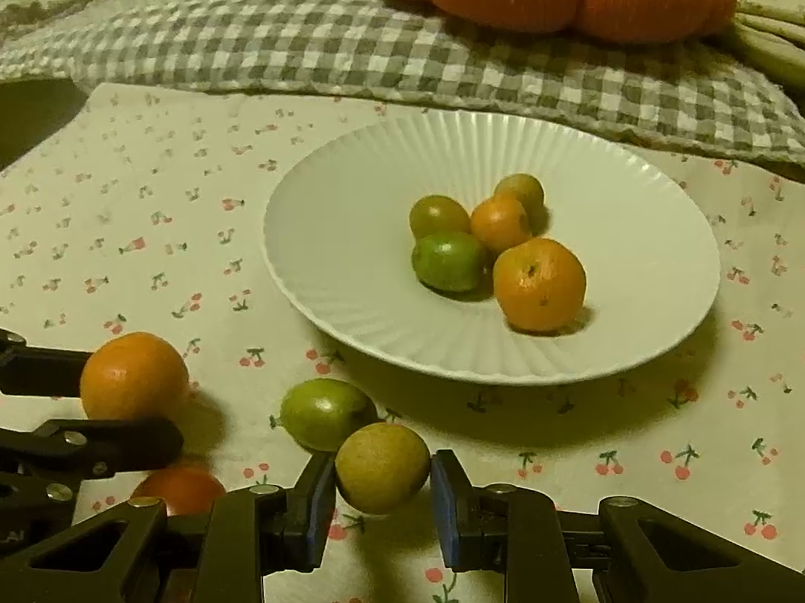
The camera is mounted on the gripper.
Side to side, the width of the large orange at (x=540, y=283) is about thirty-five millimetres.
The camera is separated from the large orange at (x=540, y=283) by two hundred one millimetres.
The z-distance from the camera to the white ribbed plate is two hundred fifty-eight millimetres.
